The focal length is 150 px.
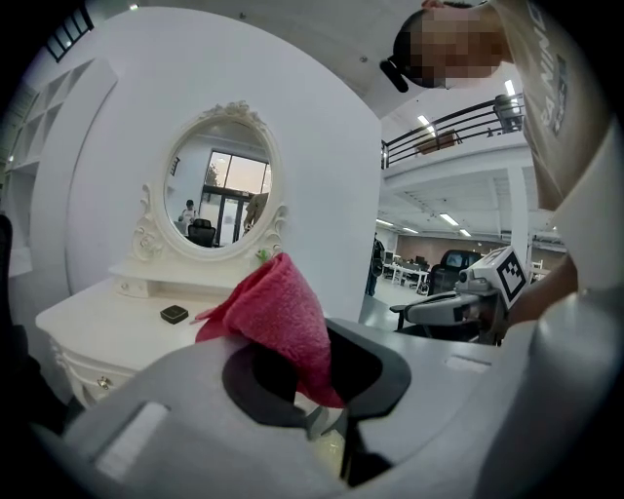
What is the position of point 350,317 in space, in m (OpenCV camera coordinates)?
(0.269, 0.502, 0.940)

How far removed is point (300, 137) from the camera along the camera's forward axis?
0.67m

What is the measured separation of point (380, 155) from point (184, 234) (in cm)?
133.5

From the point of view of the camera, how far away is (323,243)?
0.79 m

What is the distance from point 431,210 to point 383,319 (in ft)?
12.61

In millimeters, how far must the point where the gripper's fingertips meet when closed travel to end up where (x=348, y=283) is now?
841

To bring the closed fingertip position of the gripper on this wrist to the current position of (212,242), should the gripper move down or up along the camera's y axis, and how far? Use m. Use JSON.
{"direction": "up", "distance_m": 0.066}

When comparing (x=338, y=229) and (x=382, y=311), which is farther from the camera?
(x=382, y=311)

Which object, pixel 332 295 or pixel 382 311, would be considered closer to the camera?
pixel 332 295

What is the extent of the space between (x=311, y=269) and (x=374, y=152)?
955 mm

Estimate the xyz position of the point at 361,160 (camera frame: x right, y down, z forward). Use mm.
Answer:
(329, -565, 872)

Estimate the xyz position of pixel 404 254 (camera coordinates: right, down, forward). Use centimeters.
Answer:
(369.4, 39.5, 530.5)

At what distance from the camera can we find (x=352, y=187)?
33.58 inches

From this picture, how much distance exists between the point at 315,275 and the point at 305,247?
0.546 feet

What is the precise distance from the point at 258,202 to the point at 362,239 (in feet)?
2.15

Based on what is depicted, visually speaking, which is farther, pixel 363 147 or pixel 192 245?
pixel 363 147

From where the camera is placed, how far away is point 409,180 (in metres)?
2.65

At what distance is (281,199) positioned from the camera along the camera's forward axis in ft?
2.11

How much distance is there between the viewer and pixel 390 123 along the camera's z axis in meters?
3.38

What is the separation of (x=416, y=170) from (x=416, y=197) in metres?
1.28

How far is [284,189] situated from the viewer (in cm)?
66.4

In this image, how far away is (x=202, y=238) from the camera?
1.828 ft

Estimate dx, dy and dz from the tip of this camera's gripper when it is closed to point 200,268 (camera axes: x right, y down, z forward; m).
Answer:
(-0.470, 0.044, 0.411)

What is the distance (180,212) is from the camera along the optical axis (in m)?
0.51

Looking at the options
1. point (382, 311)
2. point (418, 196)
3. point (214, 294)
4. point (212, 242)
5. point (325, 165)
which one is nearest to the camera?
point (214, 294)

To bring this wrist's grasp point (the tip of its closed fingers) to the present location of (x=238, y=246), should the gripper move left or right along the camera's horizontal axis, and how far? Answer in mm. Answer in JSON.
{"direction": "left", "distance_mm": 315}

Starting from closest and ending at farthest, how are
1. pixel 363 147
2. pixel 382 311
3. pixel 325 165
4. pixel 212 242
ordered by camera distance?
pixel 212 242, pixel 325 165, pixel 363 147, pixel 382 311
